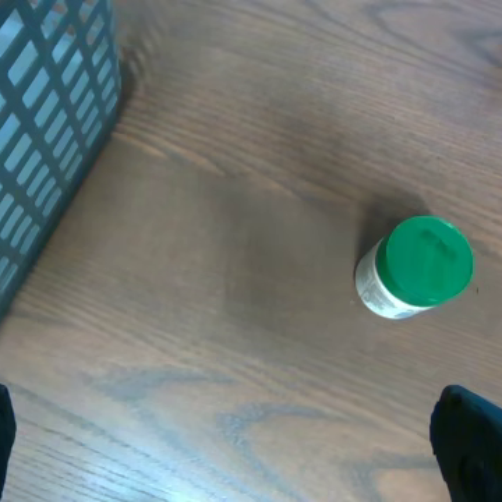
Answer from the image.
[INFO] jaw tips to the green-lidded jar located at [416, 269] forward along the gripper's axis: 22.1 centimetres
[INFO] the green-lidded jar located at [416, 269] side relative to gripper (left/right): right
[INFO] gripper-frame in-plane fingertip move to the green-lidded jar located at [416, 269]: 14.4 centimetres to the right, 8.5 centimetres down
